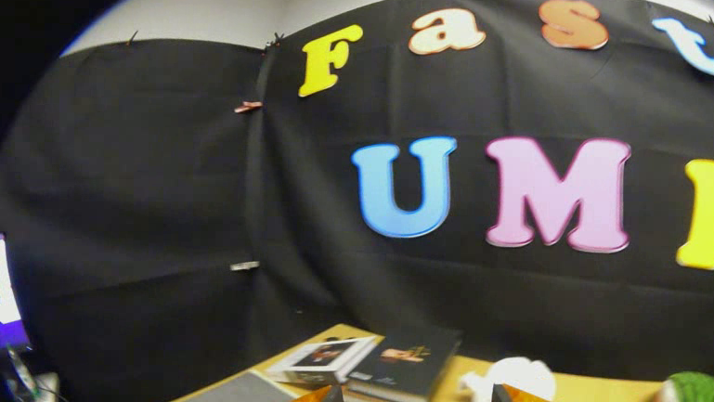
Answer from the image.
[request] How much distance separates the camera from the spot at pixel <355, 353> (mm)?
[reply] about 556 millimeters
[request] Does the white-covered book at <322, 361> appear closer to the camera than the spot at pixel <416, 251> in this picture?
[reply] yes
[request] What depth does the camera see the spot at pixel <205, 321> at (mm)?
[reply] about 997 millimeters
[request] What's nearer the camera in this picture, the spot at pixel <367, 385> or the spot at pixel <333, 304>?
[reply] the spot at pixel <367, 385>
